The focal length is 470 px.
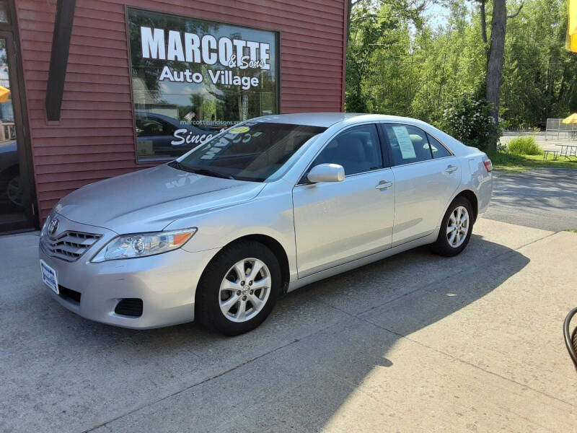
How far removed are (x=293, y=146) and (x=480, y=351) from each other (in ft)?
6.97

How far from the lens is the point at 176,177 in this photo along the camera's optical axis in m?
3.96

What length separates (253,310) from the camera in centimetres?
344

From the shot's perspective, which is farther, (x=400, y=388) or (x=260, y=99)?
(x=260, y=99)

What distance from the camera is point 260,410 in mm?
2607

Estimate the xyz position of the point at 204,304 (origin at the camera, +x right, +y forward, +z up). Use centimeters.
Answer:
(-56, 314, -58)

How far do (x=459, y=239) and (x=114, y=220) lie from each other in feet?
12.2

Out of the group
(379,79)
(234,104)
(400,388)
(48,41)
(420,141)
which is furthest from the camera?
(379,79)

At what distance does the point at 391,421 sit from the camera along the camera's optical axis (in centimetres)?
253

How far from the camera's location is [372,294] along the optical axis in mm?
4215

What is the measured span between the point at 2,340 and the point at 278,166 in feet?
7.78

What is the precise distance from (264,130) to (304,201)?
108 cm

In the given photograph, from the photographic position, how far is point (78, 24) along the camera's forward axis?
605 centimetres

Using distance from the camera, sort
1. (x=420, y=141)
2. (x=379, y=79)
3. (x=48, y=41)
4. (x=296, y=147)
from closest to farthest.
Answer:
(x=296, y=147) → (x=420, y=141) → (x=48, y=41) → (x=379, y=79)

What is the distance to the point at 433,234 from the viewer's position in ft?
16.0

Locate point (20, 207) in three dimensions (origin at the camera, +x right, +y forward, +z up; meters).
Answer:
(-3.41, 5.99, 0.11)

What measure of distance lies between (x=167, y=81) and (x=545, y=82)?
53340mm

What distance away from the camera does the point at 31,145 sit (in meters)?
5.84

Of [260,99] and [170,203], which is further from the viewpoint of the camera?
[260,99]

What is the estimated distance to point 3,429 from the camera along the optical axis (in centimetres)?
243

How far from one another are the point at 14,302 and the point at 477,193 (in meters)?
4.72

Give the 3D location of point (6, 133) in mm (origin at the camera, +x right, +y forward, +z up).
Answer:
(-3432, 5715, 1004)
